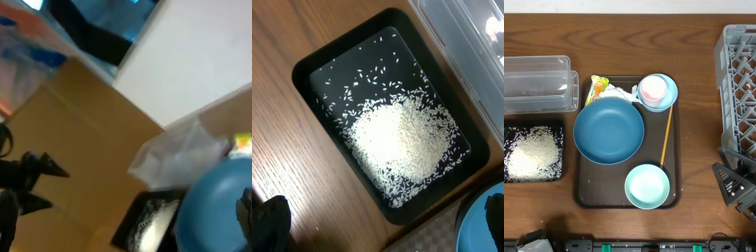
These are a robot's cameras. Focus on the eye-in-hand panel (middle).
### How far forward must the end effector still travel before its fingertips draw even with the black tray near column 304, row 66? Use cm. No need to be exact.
26 cm

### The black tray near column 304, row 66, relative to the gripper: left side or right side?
left

